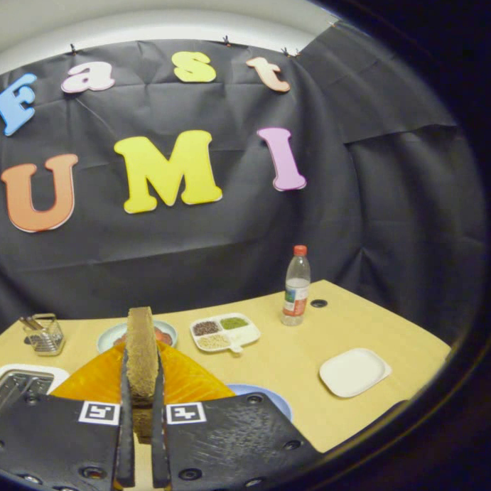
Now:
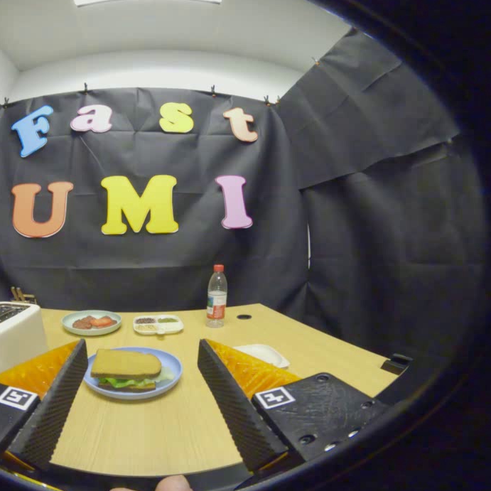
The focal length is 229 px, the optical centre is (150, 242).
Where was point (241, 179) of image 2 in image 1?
[285, 132]
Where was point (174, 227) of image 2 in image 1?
[217, 194]
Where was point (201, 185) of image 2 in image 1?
[240, 141]
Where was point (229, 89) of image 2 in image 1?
[243, 40]
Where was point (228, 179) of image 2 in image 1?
[271, 132]
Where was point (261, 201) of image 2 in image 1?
[309, 157]
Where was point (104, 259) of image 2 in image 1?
[133, 246]
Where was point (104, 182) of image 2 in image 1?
[118, 146]
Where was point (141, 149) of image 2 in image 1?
[159, 103]
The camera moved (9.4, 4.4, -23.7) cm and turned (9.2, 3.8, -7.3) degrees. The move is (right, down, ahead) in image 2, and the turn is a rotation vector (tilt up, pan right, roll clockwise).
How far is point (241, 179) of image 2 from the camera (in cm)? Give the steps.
Match in image 1: (285, 132)
Lens distortion: too large to triangulate
Depth by eye ≈ 105.6 cm
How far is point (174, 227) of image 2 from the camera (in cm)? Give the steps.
Match in image 1: (217, 194)
Lens distortion: too large to triangulate
Depth by eye ≈ 105.3 cm
